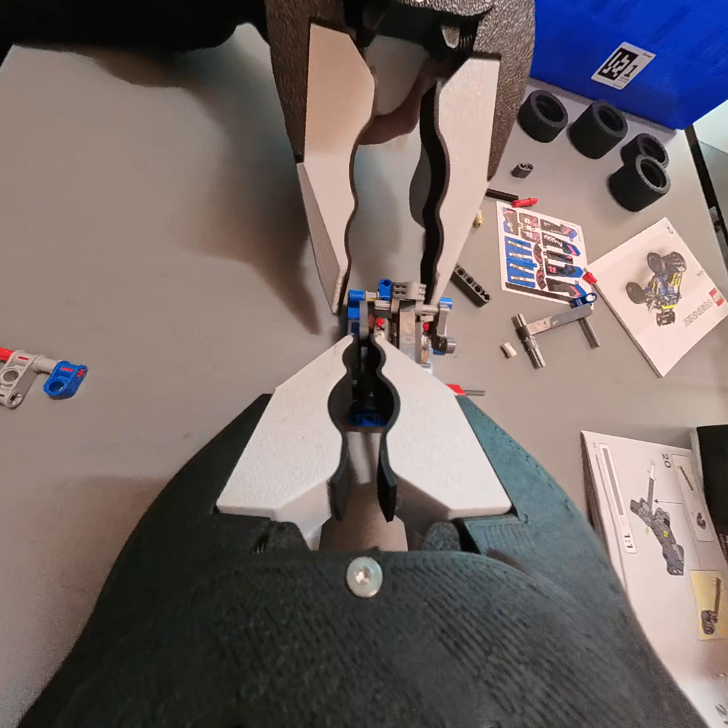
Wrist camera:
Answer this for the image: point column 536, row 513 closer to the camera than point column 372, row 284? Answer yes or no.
Yes.

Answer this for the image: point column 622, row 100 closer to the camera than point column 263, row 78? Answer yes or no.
No.

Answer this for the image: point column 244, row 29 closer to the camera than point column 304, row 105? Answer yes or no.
No.

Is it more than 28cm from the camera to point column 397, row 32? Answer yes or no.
No.

